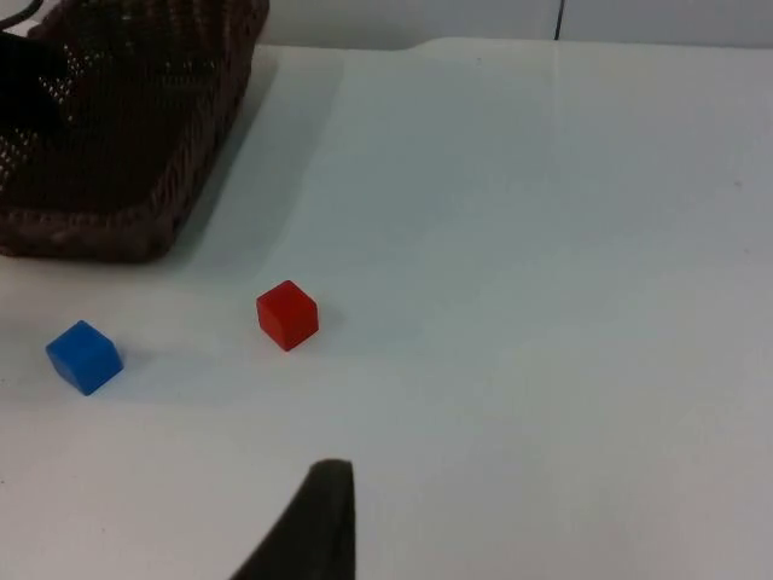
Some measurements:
(1) How wide is the small red cube at x=286, y=314, for grasping purposes?
(A) 2.6 cm (B) 6.9 cm (C) 1.6 cm (D) 4.3 cm
Solution: (D) 4.3 cm
(2) How wide is the small blue cube at x=85, y=355 where the fingers would close on it?
(A) 3.7 cm (B) 6.0 cm
Solution: (A) 3.7 cm
(3) Out of the small blue cube at x=85, y=355 and the basket, which one is the farther away?
(A) the basket (B) the small blue cube
Solution: (A) the basket
